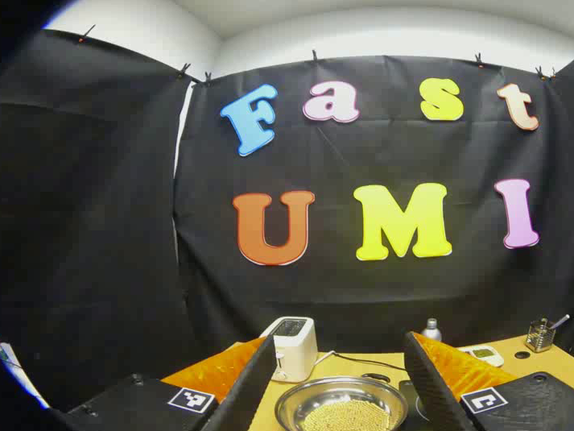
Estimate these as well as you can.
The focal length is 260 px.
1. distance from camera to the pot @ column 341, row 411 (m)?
0.391
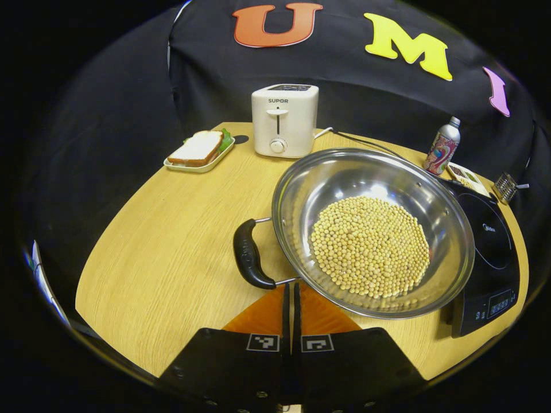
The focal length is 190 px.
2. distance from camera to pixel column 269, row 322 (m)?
0.088
